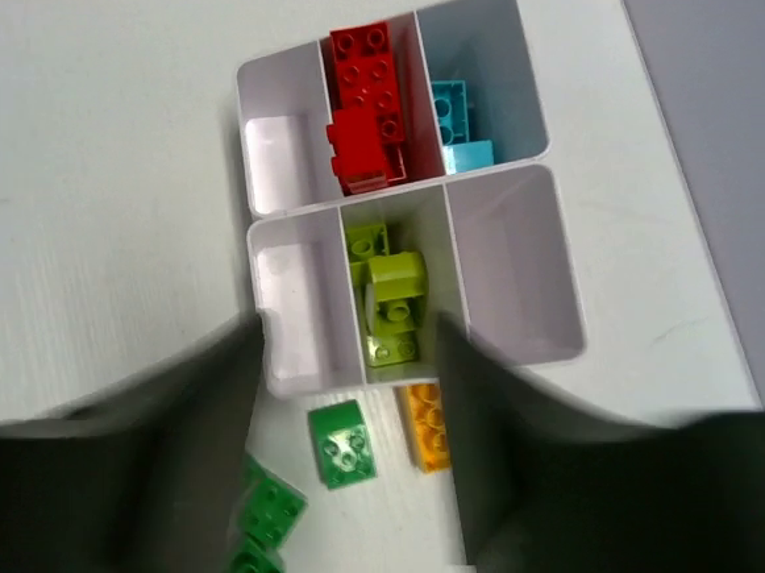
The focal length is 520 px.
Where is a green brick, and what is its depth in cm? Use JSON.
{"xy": [337, 427], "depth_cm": 32.2}
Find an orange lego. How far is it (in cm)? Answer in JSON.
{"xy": [422, 398], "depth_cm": 33.4}
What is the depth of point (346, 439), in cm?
32.1
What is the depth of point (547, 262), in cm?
25.5
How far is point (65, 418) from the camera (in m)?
0.076
